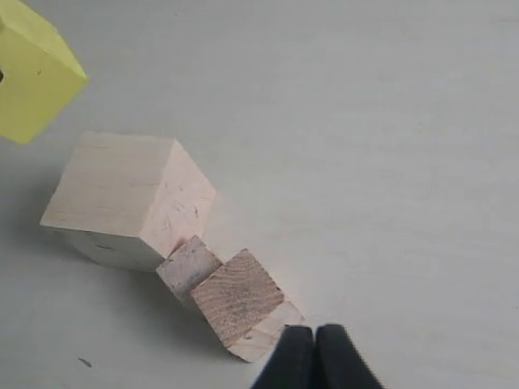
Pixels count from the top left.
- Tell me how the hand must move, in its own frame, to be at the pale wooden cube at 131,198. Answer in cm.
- 11.9 centimetres to the left / 4.0 centimetres down / 24.4 centimetres forward
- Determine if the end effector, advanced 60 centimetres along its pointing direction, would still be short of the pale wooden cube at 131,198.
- No
